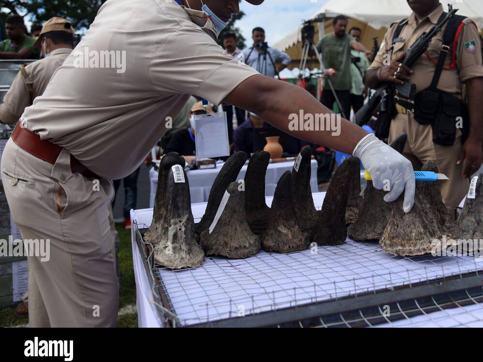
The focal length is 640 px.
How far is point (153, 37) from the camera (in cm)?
168.0
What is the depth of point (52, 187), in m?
1.816
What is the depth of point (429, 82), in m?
2.816
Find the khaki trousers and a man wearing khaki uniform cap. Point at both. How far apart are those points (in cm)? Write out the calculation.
Khaki trousers: pixel (433, 152), depth ~ 278.1 cm
Man wearing khaki uniform cap: pixel (425, 77), depth ~ 282.2 cm
Gap in the image plane ~ 32.6 cm
Depth gap = 282.2 - 278.1 = 4.1 cm
Straight-line distance = sqrt(gap in the image plane**2 + depth gap**2) = sqrt(32.6**2 + 4.1**2) = 32.9 cm
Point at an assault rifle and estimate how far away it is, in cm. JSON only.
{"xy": [408, 62], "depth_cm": 281.6}
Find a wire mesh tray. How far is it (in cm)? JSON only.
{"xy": [331, 279], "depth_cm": 164.0}
